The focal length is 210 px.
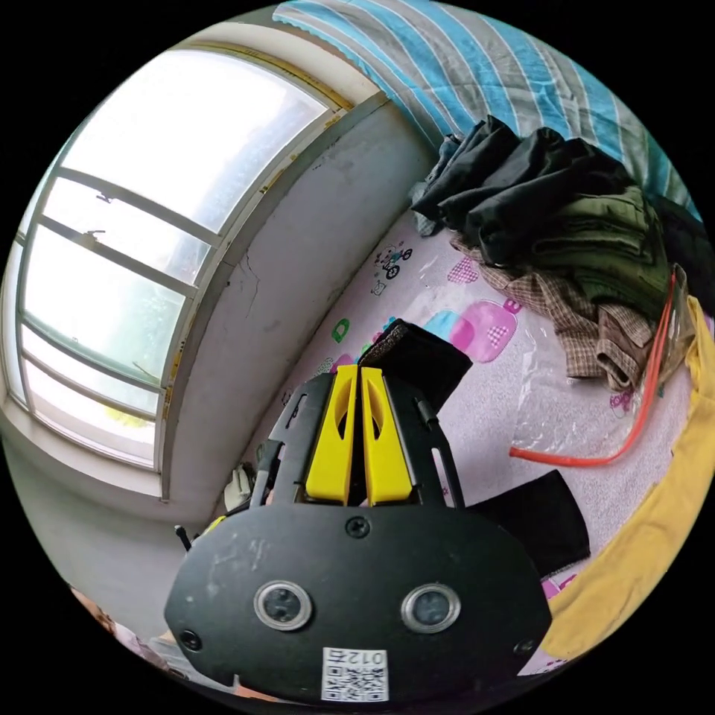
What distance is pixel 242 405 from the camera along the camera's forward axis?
1037mm

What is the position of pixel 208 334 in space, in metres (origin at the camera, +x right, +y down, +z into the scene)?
(-0.645, -0.127, 0.754)

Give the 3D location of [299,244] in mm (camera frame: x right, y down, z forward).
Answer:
(-244, -481, 745)

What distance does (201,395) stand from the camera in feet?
2.871

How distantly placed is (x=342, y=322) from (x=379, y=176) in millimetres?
688

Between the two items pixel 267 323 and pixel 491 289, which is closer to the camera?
pixel 491 289

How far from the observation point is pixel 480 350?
1.465 ft

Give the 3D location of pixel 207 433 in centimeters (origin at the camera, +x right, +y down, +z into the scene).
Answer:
(-90.4, 41.6, 100.9)

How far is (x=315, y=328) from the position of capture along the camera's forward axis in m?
1.002

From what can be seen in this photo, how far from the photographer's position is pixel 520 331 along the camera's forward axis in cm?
38.8

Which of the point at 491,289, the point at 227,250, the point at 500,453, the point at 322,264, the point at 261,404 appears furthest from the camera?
the point at 261,404

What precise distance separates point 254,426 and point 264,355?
505mm

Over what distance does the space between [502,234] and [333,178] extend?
73.3cm

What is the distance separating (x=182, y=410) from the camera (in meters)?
0.856

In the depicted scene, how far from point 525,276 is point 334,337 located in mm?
710

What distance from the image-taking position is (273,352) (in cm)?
96.6

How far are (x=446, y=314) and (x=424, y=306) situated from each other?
0.084 metres

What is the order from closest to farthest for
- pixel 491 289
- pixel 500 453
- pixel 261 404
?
pixel 500 453 < pixel 491 289 < pixel 261 404

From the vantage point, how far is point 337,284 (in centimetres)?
92.8

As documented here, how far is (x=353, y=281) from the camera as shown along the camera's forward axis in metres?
0.921

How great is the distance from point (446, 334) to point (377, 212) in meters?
0.682

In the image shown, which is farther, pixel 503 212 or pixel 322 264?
pixel 322 264

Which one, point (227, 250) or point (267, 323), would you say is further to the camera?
point (267, 323)
